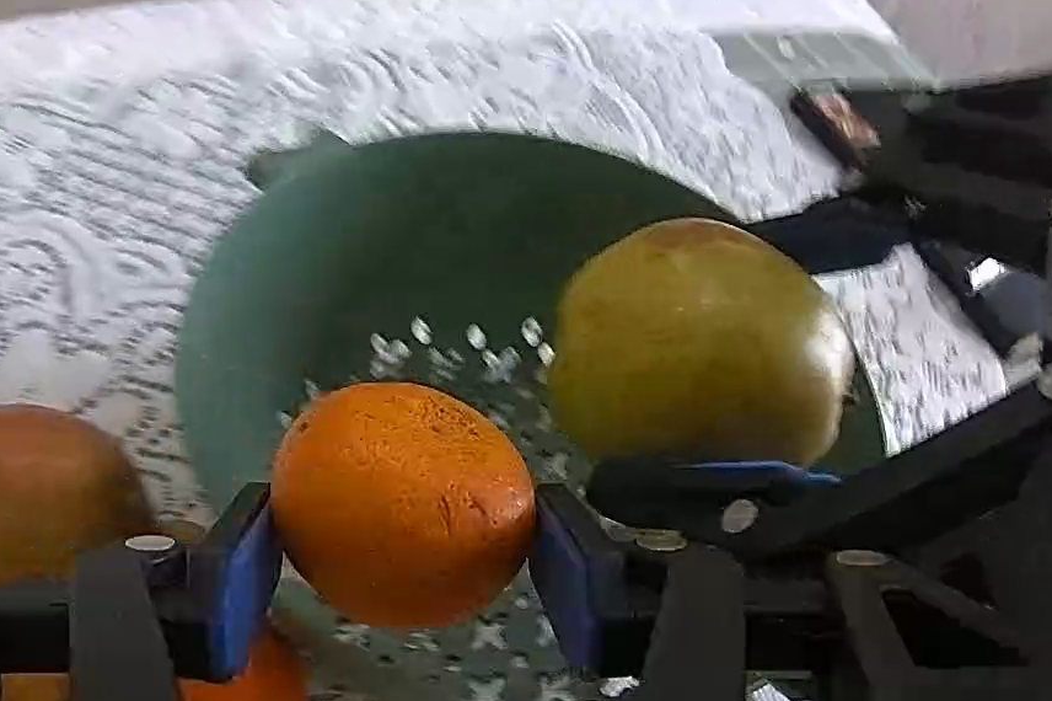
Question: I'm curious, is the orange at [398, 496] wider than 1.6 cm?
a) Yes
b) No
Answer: a

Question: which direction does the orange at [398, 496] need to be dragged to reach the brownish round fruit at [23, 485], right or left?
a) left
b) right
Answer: a

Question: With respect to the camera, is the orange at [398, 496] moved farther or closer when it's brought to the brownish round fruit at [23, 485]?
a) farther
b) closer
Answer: a

